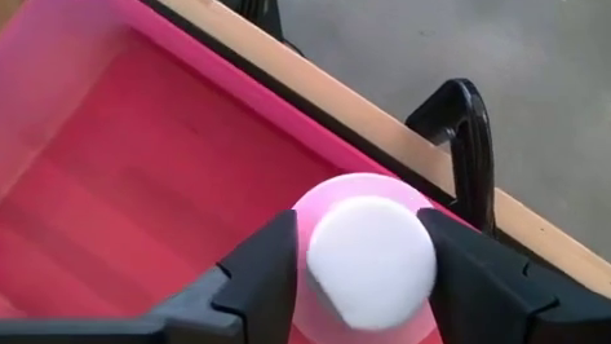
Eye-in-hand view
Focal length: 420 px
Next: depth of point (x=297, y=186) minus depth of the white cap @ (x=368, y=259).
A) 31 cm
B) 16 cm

B) 16 cm

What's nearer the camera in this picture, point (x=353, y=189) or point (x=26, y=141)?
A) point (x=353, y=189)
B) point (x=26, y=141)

A) point (x=353, y=189)

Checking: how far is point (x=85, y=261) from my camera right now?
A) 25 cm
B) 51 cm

A) 25 cm

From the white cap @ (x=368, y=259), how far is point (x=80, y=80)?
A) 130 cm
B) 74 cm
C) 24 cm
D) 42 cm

C) 24 cm

